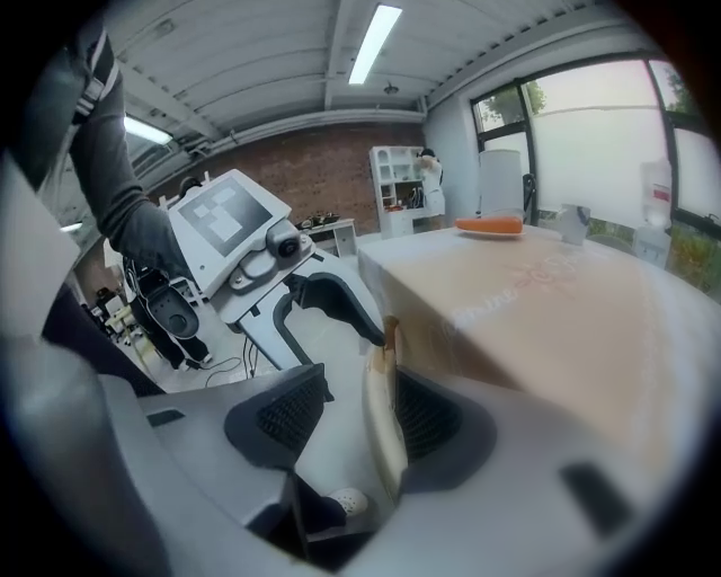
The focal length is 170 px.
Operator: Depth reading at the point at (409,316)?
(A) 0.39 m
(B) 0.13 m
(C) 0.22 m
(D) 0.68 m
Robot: C
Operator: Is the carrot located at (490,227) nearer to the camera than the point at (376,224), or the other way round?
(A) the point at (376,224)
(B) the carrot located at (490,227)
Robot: B
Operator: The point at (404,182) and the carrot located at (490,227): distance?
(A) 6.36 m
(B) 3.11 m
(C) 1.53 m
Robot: B
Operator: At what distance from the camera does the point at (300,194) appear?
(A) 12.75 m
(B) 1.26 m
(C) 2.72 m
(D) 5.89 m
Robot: C
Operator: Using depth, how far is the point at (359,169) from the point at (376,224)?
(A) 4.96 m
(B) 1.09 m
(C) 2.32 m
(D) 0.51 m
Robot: B
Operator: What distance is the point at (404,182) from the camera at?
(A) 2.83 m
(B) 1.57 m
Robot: A
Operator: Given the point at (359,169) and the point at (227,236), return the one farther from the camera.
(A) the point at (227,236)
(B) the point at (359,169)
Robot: B
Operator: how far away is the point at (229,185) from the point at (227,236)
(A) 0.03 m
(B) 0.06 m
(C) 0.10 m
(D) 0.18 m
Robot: B
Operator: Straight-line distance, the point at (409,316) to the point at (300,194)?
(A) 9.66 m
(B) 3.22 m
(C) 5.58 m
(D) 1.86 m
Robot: B
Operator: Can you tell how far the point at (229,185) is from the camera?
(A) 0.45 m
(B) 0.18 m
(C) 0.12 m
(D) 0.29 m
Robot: C
